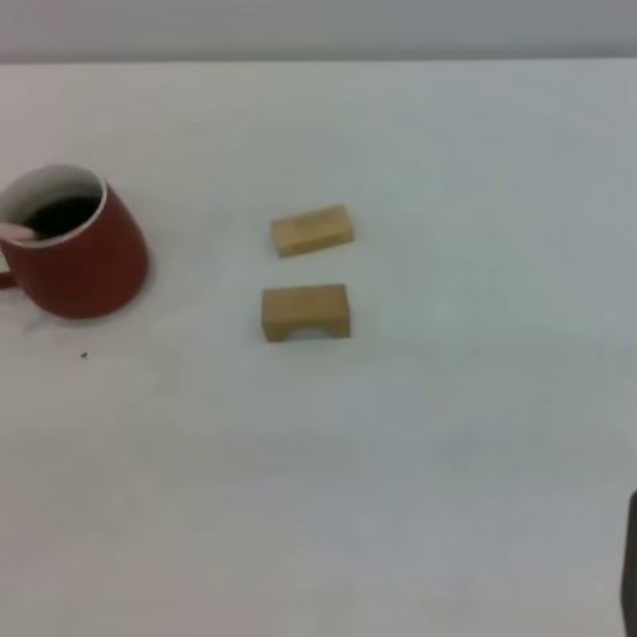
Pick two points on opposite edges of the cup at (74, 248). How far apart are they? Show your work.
Real size ≈ 11.2 cm
Endpoints: (34, 169), (107, 314)
Size in the image = √((107 − 34)² + (314 − 169)²) = 162 px
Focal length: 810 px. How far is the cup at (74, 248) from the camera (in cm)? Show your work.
Depth = focal length × real size ÷ size in the image = 810 × 11.2 ÷ 162 = 56.0 cm
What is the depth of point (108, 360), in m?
0.581
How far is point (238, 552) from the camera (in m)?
0.499
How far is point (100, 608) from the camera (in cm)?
48.0
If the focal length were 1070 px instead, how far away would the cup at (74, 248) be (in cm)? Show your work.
Depth = focal length × real size ÷ size in the image = 1070 × 11.2 ÷ 162 = 74.0 cm
